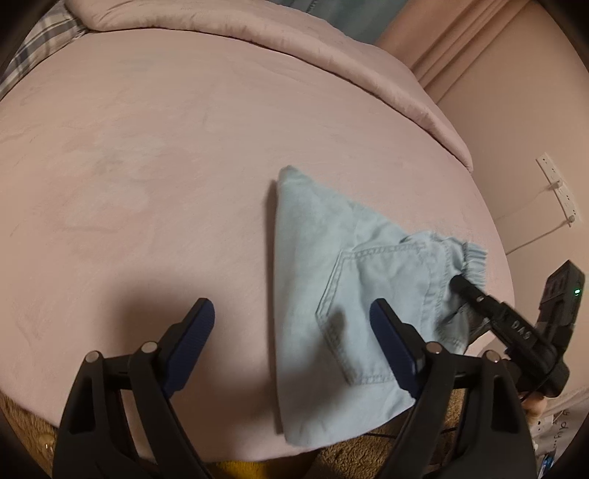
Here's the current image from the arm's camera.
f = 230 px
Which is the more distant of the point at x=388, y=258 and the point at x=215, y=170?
point at x=215, y=170
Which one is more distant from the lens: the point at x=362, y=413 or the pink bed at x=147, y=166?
pink bed at x=147, y=166
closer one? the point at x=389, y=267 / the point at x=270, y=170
point at x=389, y=267
